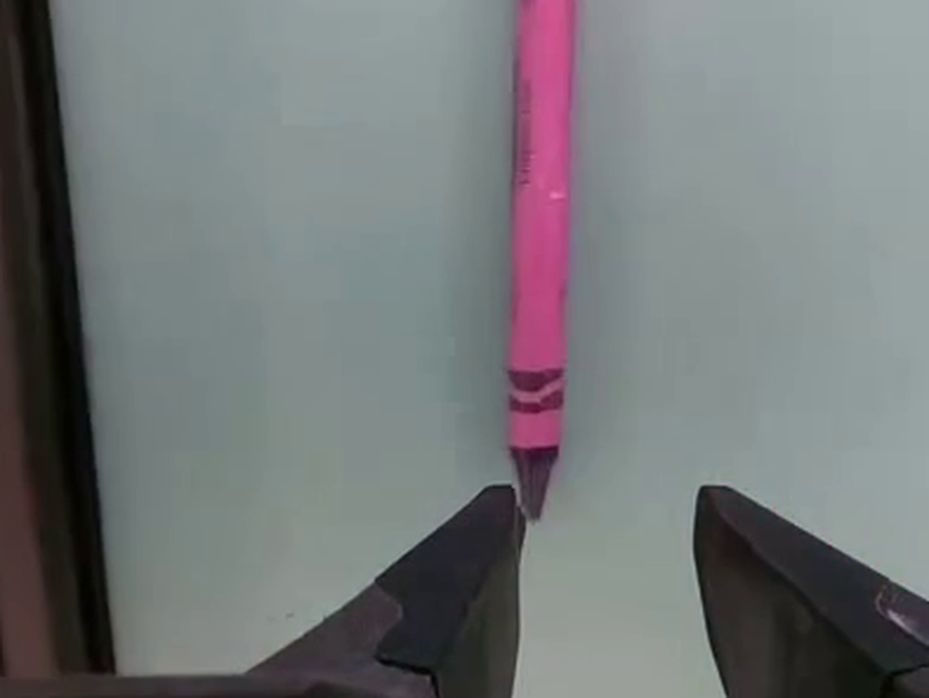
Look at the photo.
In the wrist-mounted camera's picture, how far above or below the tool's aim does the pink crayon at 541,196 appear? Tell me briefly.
Target offset 0.043m up.
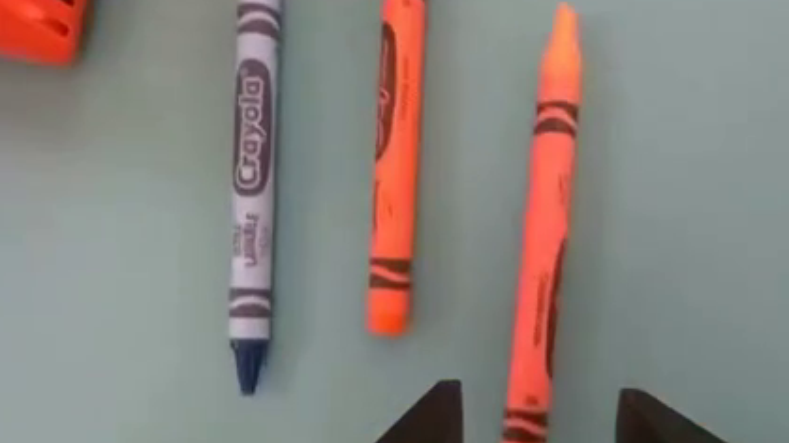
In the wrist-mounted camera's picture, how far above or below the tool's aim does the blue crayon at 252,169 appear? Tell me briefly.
Target offset 0.039m up.
